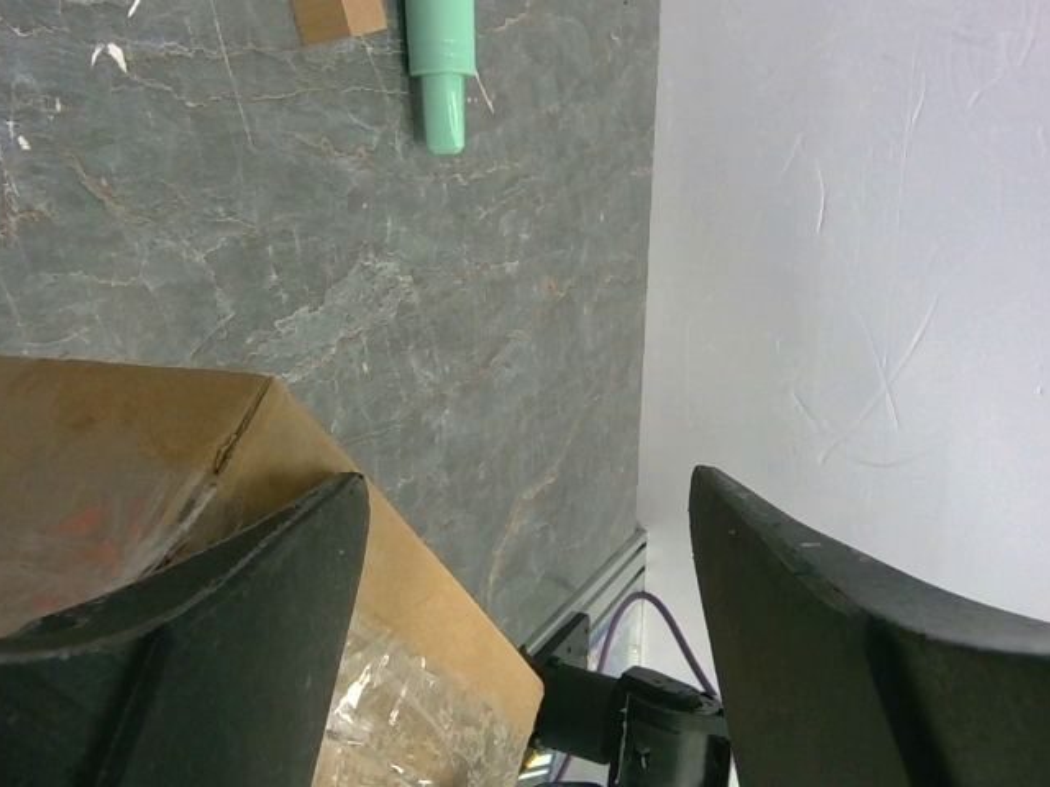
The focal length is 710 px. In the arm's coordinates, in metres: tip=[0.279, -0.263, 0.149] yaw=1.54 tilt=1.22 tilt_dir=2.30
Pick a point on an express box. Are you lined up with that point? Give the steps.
Express box: pixel (53, 476)
Where the gripper would land, going straight down: (83, 421)
Gap right in the picture ≈ -0.054 m
Gap up in the picture ≈ 0.007 m (measured parallel to the ground, though from here the point appears below the landing spot)
Picture right, in the arm's axes = (cos(yaw), sin(yaw)) = (cos(1.54), sin(1.54)) = (0.031, 1.000)
Picture up, in the arm's axes = (-sin(yaw), cos(yaw)) = (-1.000, 0.031)
Move = gap right × picture right + gap up × picture up = -0.054 × (0.031, 1.000) + 0.007 × (-1.000, 0.031) = (-0.009, -0.054) m
Target = tip + move = (0.279, -0.263) + (-0.009, -0.054) = (0.270, -0.317) m
Length of the move = √((-0.009)² + (-0.054)²) = 0.055 m
Lined up (within 0.02 m)? 0.055 ≥ 0.02, so no
